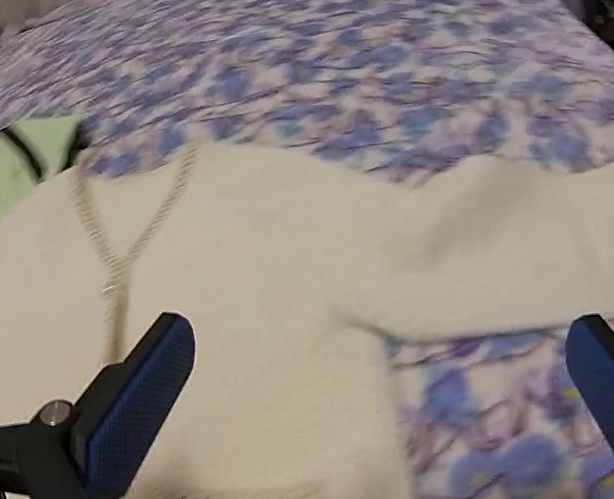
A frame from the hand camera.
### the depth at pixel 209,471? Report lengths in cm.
32.5

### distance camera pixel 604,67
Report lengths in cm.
47.6

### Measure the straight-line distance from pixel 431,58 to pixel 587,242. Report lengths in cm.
35.8

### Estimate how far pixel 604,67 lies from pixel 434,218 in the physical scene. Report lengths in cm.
35.6

